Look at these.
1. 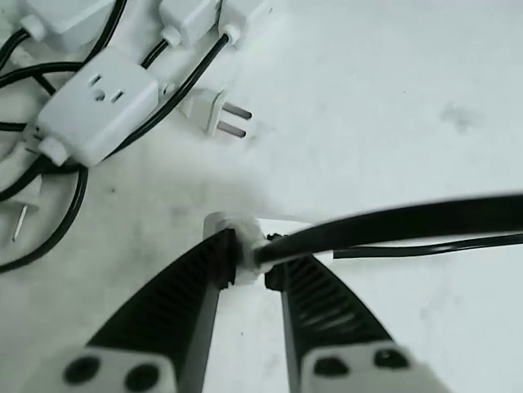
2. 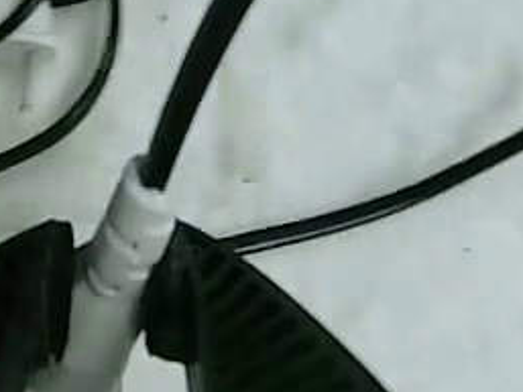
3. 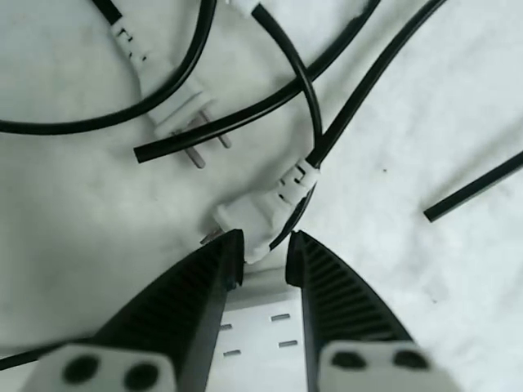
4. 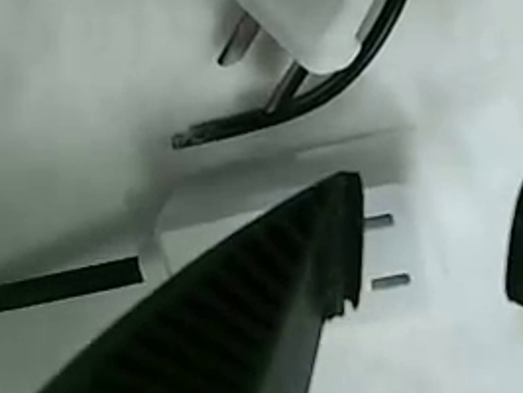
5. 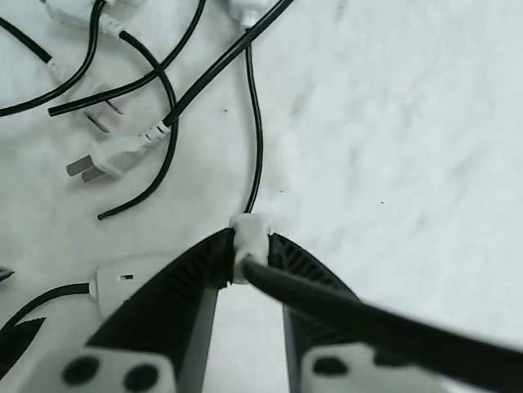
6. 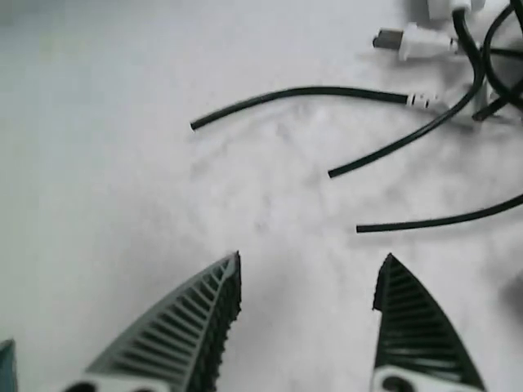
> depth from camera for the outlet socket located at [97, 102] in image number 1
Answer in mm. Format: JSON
{"result_mm": 161}
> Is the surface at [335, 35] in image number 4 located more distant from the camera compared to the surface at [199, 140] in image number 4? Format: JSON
{"result": false}
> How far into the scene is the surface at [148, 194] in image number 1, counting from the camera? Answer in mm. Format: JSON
{"result_mm": 189}
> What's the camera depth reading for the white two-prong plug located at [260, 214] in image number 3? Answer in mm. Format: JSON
{"result_mm": 132}
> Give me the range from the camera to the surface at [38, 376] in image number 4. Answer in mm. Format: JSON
{"result_mm": 206}
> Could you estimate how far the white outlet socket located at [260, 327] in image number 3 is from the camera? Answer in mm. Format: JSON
{"result_mm": 139}
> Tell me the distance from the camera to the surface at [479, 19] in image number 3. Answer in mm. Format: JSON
{"result_mm": 117}
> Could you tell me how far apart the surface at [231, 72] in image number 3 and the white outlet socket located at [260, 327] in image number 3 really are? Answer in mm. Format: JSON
{"result_mm": 93}
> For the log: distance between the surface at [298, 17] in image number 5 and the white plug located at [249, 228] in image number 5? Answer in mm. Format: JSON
{"result_mm": 124}
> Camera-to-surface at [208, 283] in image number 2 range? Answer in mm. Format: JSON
{"result_mm": 129}
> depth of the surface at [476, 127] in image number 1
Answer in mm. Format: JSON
{"result_mm": 256}
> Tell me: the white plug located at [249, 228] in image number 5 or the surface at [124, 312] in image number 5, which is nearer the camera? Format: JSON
{"result": "surface at [124, 312] in image number 5"}
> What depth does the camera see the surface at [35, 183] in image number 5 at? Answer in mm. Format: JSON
{"result_mm": 209}
